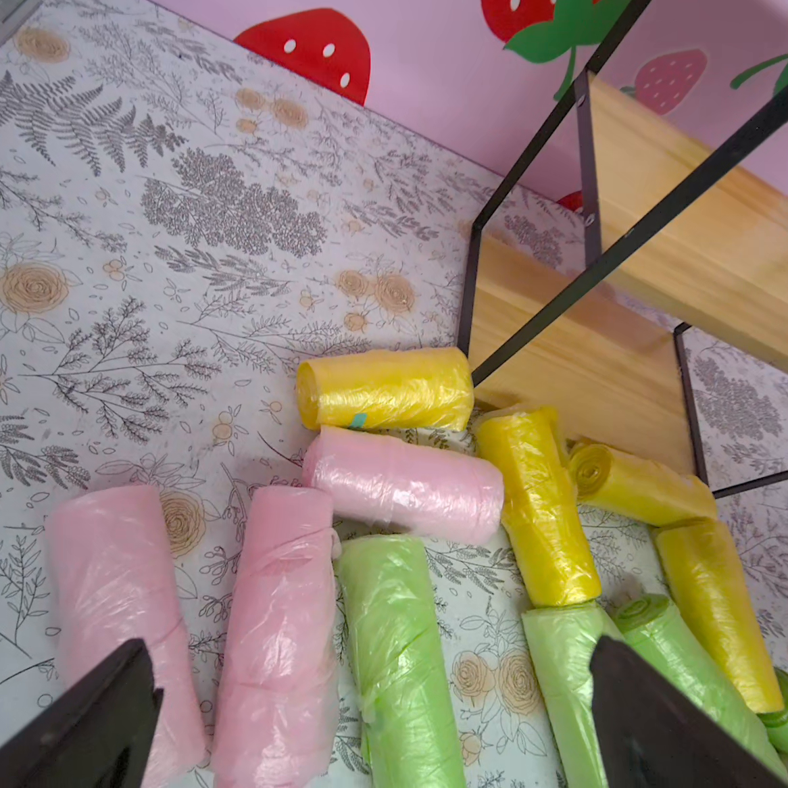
If the green roll at (394, 643) is dragged toward the pink roll at (106, 532), which side of the green roll at (394, 643) leads, left or right?
left
If a level laser beam moves upward across the image from its bottom, which of the pink roll at (106, 532) or the yellow roll at (376, 389) does it cross first?
the pink roll
Pushed sideways the short way to the frame's border, which border does the pink roll at (106, 532) hit, left or right?
left
If this photo were flipped upside down, would the green roll at (394, 643) appear above the yellow roll at (376, 389)?
yes
